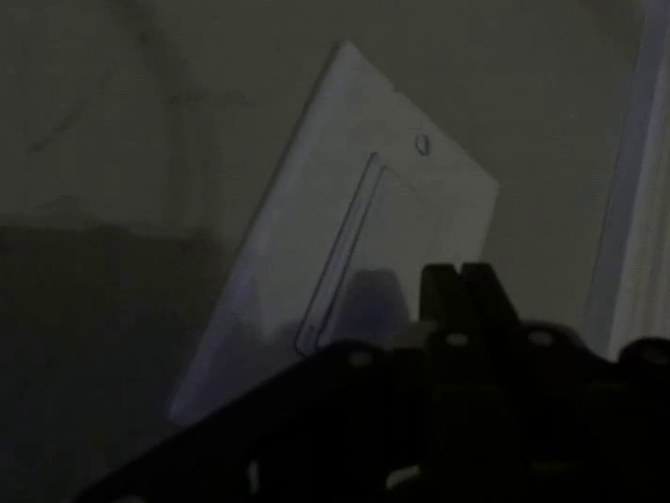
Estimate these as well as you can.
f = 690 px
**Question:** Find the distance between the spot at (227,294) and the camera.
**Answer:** 189 millimetres

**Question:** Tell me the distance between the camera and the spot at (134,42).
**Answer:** 182 millimetres

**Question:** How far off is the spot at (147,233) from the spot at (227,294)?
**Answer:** 27 millimetres

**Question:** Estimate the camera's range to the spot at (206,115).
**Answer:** 193 millimetres

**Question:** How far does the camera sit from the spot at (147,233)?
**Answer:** 177 millimetres

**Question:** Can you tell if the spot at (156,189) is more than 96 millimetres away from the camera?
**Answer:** Yes

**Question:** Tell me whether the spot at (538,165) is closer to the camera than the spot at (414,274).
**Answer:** No

